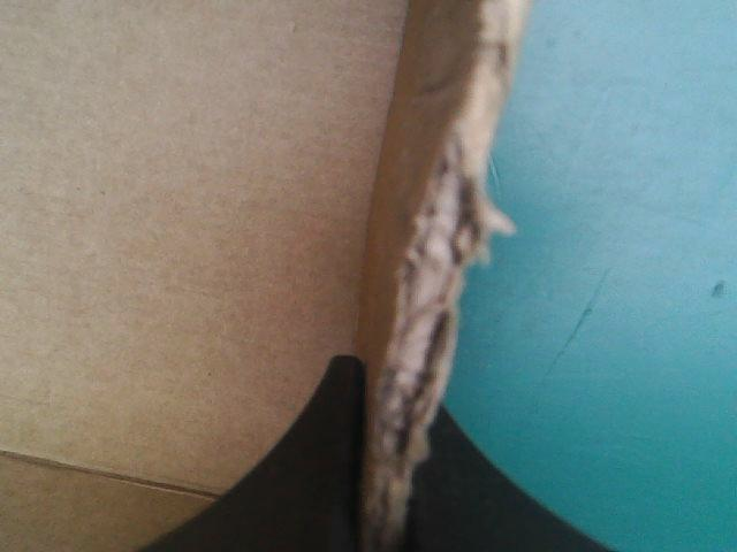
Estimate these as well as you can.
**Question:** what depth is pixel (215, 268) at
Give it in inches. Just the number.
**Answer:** 6.8

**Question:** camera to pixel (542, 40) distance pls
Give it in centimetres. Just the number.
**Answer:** 15.5

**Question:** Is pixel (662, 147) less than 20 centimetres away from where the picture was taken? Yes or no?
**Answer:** Yes

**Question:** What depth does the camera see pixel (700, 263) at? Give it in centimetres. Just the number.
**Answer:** 16.6

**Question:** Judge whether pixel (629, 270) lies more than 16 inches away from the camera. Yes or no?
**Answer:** No

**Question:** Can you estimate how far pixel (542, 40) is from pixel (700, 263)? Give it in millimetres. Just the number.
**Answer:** 78

